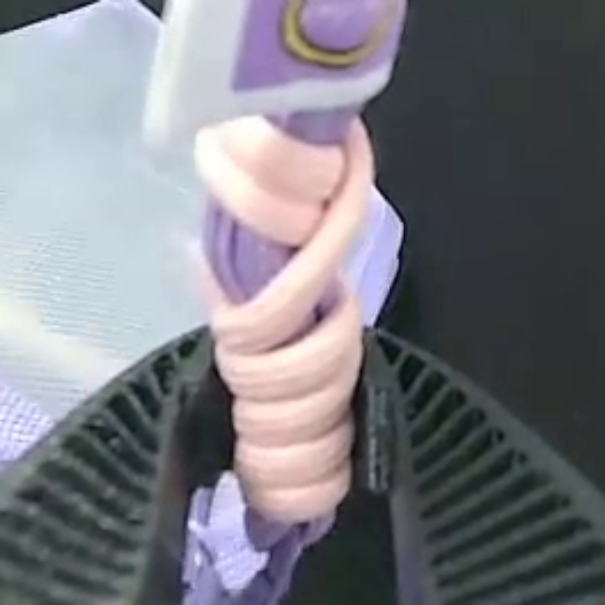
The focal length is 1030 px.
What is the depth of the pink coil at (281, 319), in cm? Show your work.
Physical size ≈ 1.7 cm
Edge pixels: (214, 319), (360, 319)
Size in pixels = 360 - 214 = 146 px
Depth = focal length * physical size / size in pixels = 1030 * 1.7 / 146 = 12.0 cm
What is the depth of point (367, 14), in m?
0.094
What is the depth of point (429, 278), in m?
0.325
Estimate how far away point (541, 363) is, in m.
0.319
